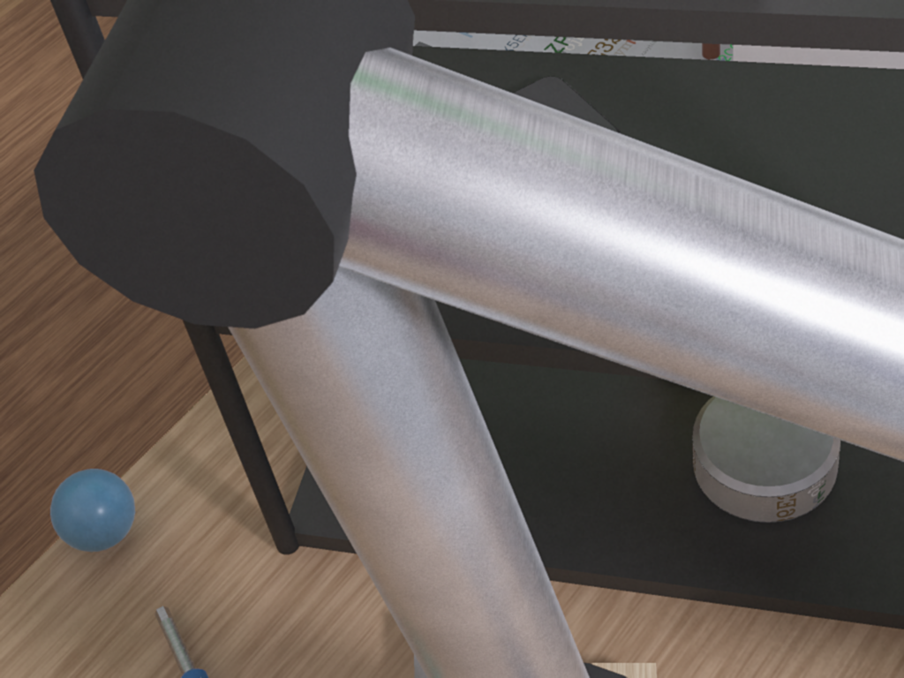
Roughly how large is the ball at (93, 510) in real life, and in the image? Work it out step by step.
Physical size ≈ 5.0 cm
Edge pixels: (50, 510), (134, 510)
Size in the image = 134 - 50 = 84 px
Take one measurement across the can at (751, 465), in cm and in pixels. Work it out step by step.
Physical size ≈ 8.2 cm
Edge pixels: (693, 445), (829, 492)
Size in the image = sqrt((829 - 693)^2 + (492 - 445)^2) = 144 px
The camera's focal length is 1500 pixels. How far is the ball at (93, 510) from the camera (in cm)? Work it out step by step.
Distance from the camera = focal length * physical size / size in the image = 1500 * 5.0 / 84 = 89.3 cm
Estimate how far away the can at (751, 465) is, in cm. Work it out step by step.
Distance from the camera = focal length * physical size / size in the image = 1500 * 8.2 / 144 = 85.4 cm
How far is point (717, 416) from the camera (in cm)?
88.9
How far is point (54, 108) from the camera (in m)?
1.16
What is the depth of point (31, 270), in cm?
121.5
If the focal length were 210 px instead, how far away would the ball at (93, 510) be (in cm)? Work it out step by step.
Distance from the camera = focal length * physical size / size in the image = 210 * 5.0 / 84 = 12.5 cm
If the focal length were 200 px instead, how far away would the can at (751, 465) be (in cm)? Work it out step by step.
Distance from the camera = focal length * physical size / size in the image = 200 * 8.2 / 144 = 11.4 cm
